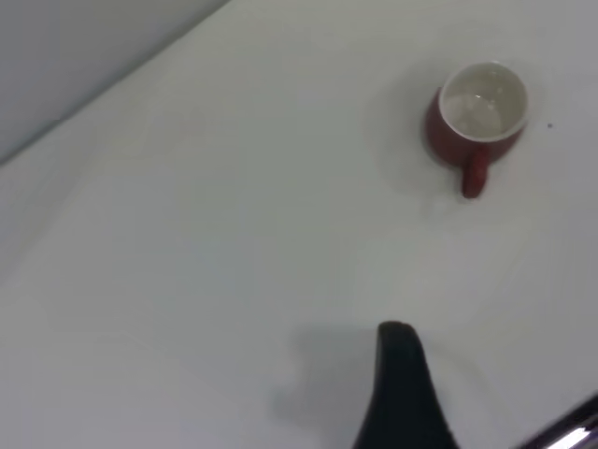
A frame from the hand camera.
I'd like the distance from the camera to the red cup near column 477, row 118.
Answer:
0.607 meters
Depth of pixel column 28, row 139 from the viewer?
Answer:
0.682 meters
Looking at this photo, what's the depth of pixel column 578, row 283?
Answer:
0.585 meters
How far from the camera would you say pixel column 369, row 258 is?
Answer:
0.613 meters
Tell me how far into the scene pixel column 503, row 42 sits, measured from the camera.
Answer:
0.634 meters
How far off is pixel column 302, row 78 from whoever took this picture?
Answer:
0.655 meters
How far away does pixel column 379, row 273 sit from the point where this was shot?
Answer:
0.609 meters
